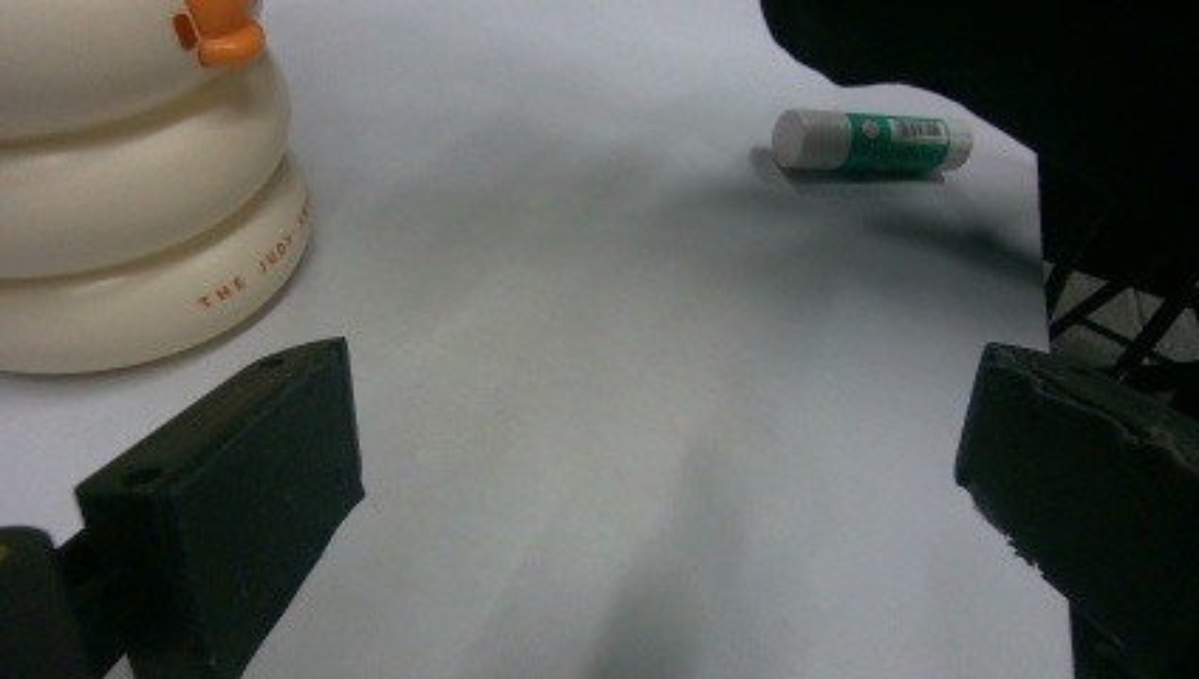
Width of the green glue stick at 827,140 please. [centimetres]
2.5
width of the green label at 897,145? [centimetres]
2.4
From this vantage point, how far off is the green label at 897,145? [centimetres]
28.1
